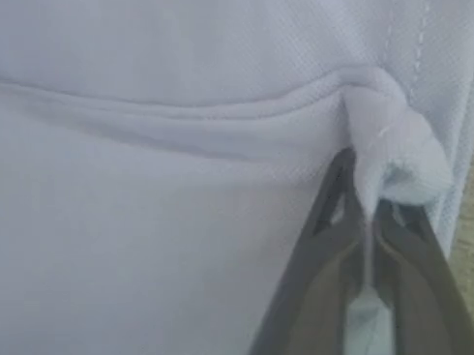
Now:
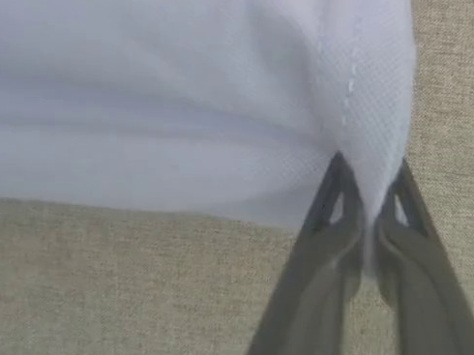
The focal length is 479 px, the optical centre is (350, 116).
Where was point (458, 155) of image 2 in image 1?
out of view
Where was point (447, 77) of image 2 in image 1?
out of view
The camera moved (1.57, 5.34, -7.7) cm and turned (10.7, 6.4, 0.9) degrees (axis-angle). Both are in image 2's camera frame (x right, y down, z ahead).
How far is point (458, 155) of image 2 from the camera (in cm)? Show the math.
Same point in image 1: out of view, so can't triangulate
Depth ≈ 16.7 cm
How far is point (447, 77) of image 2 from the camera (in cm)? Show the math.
Same point in image 1: out of view, so can't triangulate
Depth ≈ 16.8 cm
